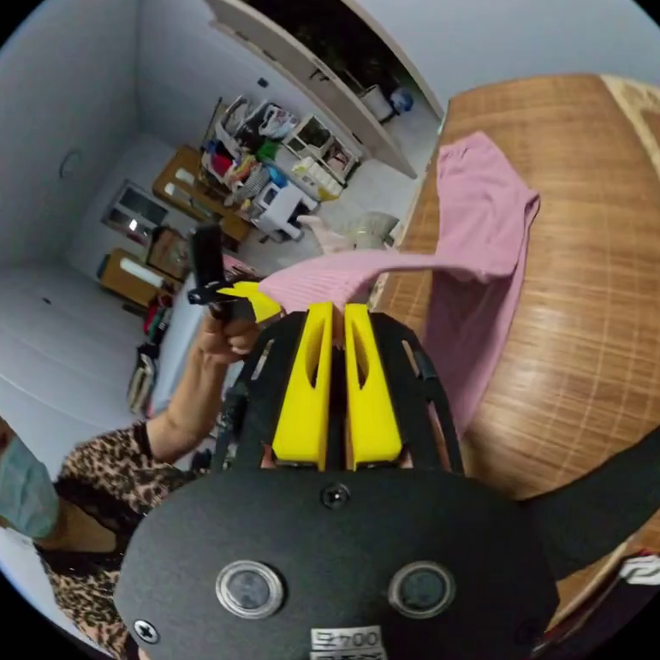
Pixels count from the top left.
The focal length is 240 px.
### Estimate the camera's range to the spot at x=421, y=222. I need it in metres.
0.61 m

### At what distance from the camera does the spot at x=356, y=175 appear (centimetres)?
215 cm

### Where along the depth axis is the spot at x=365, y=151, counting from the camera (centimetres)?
199 cm

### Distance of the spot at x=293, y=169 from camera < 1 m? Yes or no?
no

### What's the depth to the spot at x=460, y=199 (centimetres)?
52 cm

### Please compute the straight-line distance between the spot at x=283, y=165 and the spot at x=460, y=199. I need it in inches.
84 in

